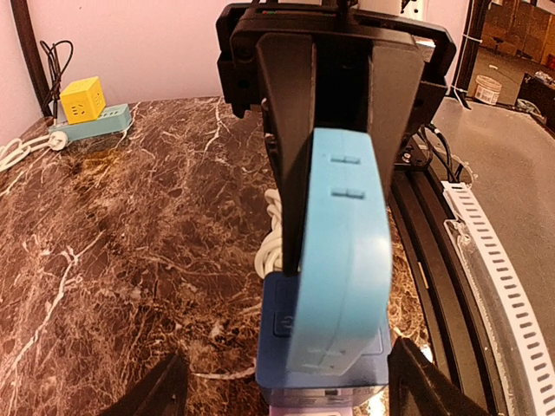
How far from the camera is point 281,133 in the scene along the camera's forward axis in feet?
0.29

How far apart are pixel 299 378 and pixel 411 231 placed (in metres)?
0.23

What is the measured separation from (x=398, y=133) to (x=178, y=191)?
289mm

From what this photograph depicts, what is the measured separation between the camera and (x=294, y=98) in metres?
0.09

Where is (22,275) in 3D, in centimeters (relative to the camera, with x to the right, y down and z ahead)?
(-26.9, 7.1, 23.9)

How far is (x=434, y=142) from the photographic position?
404mm

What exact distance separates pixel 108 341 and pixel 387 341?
0.21m

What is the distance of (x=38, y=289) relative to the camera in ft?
0.75

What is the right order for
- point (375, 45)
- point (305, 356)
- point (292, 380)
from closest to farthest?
point (305, 356) < point (375, 45) < point (292, 380)

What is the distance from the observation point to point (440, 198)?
31.9 cm

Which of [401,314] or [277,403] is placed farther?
[401,314]

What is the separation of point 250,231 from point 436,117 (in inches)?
16.97

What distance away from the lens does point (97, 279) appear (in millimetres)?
243

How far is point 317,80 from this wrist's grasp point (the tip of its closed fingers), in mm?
109

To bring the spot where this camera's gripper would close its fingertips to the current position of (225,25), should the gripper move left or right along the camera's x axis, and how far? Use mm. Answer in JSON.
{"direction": "left", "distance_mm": 21}

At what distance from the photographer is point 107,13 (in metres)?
0.48

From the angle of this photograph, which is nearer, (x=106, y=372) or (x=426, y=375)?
(x=426, y=375)

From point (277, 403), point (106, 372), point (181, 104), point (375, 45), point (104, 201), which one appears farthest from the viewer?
point (181, 104)

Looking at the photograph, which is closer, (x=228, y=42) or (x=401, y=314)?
(x=228, y=42)

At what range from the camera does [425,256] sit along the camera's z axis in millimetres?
258

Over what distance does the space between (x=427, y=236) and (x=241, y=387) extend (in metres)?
0.23

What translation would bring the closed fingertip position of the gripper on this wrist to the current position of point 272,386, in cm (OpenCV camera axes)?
(-0.2, 1.7, 1.3)

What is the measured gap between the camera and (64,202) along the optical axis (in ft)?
1.06

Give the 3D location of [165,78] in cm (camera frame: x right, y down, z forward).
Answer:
(-23.3, -29.0, 58.9)

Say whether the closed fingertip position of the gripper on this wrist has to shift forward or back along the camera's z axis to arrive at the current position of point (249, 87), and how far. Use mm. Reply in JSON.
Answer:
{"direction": "forward", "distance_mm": 34}

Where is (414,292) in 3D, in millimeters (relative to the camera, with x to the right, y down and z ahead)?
(125, 72, 231)

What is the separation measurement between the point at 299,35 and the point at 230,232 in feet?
0.72
